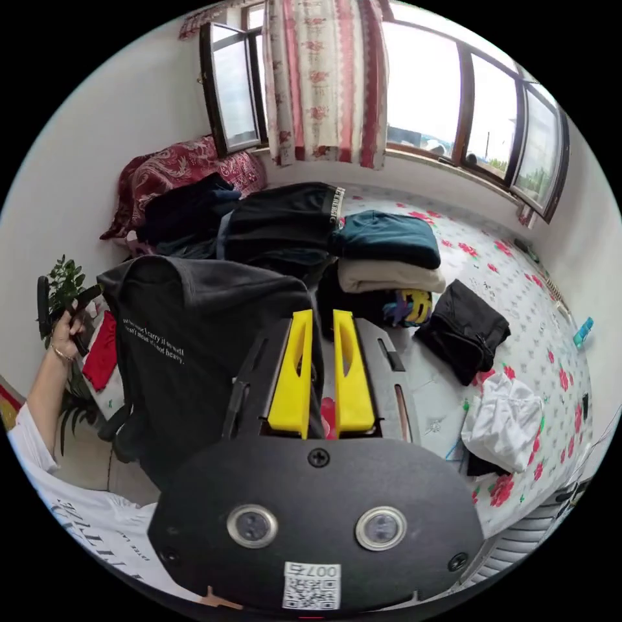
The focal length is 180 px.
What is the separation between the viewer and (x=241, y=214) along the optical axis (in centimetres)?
43.6

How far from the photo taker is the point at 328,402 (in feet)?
1.32

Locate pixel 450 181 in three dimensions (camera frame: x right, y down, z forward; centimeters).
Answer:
(107.1, -104.9, 93.1)

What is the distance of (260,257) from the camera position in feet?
1.42

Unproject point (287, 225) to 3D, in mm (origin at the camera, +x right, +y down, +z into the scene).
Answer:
(-61, -215, 399)

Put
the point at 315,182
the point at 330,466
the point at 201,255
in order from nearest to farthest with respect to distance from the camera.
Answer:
the point at 330,466, the point at 315,182, the point at 201,255

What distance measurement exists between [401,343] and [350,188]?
1.31m

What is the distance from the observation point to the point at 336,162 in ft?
3.60

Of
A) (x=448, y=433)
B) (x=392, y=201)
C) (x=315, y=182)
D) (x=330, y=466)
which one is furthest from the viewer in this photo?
(x=392, y=201)

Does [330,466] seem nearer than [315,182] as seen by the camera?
Yes

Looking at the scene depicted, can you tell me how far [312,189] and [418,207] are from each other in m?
1.14

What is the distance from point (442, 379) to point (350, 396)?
0.52 meters

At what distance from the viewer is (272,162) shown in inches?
46.29

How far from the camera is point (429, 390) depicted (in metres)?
0.41

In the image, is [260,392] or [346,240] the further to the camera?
[346,240]

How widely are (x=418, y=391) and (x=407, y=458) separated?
472 millimetres

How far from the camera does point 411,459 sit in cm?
4.0

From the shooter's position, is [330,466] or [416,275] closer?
[330,466]

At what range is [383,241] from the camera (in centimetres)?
35.8

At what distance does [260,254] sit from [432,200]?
153.0 centimetres

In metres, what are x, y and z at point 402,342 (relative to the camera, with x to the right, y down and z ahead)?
(0.263, 0.075, 0.498)

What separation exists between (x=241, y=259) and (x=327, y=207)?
25.0 centimetres

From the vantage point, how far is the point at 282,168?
3.966ft
